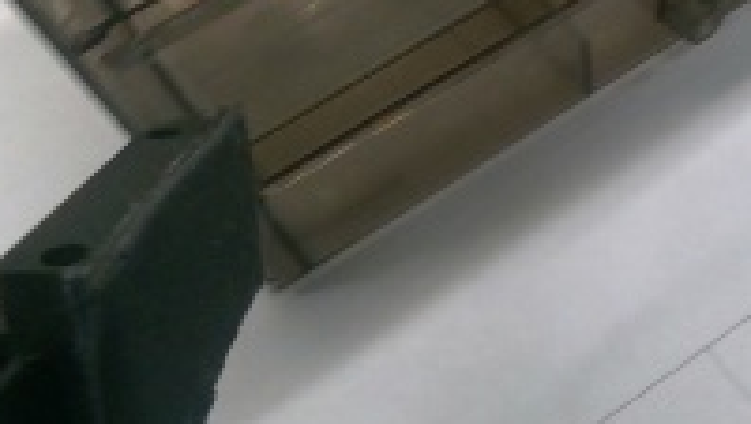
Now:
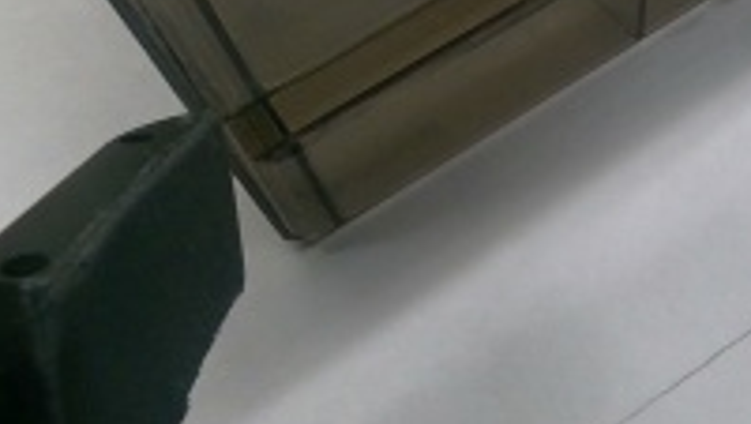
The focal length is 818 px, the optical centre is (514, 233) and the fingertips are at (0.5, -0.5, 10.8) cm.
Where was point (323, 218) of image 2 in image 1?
[292, 263]
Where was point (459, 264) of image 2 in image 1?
[417, 304]
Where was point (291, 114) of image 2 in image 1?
[262, 164]
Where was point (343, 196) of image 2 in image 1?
[310, 243]
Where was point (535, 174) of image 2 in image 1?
[489, 221]
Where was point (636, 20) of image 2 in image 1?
[582, 77]
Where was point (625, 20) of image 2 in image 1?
[574, 76]
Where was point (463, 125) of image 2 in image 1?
[425, 176]
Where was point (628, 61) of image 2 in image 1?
[580, 115]
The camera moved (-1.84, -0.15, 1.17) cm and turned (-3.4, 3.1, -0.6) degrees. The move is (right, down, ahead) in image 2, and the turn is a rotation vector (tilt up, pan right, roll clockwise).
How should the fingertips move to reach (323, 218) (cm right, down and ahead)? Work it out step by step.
In image 1: (292, 263)
Lens distortion: small
Without the rotation = (292, 263) rotated by (3.4, -3.1, 0.6) degrees = (244, 212)
Disparity in x = 244 - 323 = -79 px
Pixels from centre = 244 - 514 = -270 px
Depth = (focal length * move right - pixels from centre * move ahead) / disparity = (818 * (-1.84) - (-270) * 1.17) / (-79) = (-1505.12 - (-315.9)) / (-79) = -1189.22 / (-79) = 15.1 cm
Right of the camera = (x - centre x) * depth / focal length = (323 - 514) * 15.1 / 818 = -3.5 cm
Down from the camera = (y - centre y) * depth / focal length = (218 - 233) * 15.1 / 818 = -0.3 cm
Offset = (right, down, depth) - fingertips = (-3.5, -0.3, 15.1) - (0.5, -0.5, 10.8) = (-4.0, 0.2, 4.3) cm
If I closed now, would that point be between the fingertips? no
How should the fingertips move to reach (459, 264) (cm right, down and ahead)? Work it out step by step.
In image 1: (417, 304)
Lens distortion: small
Without the rotation = (417, 304) rotated by (3.4, -3.1, 0.6) degrees = (372, 254)
Disparity in x = 372 - 459 = -87 px
Pixels from centre = 372 - 514 = -142 px
Depth = (focal length * move right - pixels from centre * move ahead) / disparity = (818 * (-1.84) - (-142) * 1.17) / (-87) = (-1505.12 - (-166.14)) / (-87) = -1338.98 / (-87) = 15.4 cm
Right of the camera = (x - centre x) * depth / focal length = (459 - 514) * 15.4 / 818 = -1.0 cm
Down from the camera = (y - centre y) * depth / focal length = (264 - 233) * 15.4 / 818 = 0.6 cm
Offset = (right, down, depth) - fingertips = (-1.0, 0.6, 15.4) - (0.5, -0.5, 10.8) = (-1.5, 1.1, 4.6) cm
If I closed now, would that point be between the fingertips? no
